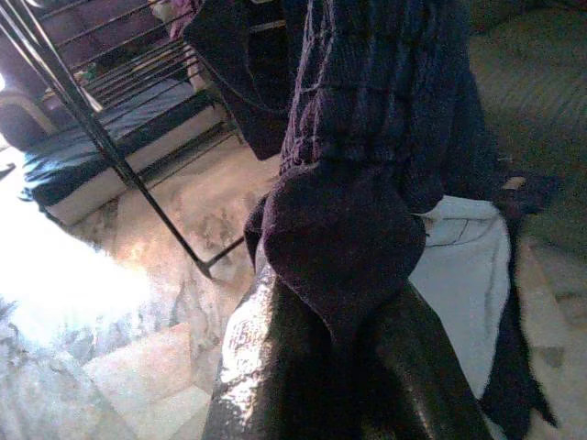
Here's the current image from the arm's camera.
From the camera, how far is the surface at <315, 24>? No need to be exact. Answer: About 3 inches
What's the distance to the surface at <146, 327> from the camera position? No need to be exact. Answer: About 41 inches
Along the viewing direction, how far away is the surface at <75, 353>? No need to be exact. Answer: About 41 inches
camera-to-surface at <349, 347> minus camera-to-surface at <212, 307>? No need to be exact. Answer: About -38 inches
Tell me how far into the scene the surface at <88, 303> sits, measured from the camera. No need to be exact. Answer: About 46 inches
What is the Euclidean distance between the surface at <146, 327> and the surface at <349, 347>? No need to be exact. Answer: About 43 inches
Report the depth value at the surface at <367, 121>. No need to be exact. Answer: About 3 inches
